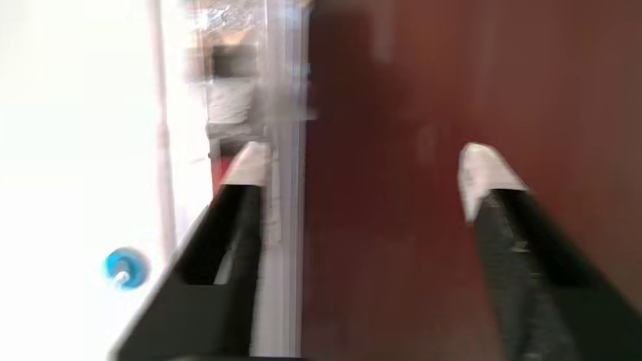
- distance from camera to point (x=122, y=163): 17 in
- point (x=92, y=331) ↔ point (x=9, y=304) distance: 4 in
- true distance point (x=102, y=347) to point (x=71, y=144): 10 in
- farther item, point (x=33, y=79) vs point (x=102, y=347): point (x=102, y=347)
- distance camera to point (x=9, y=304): 20 in
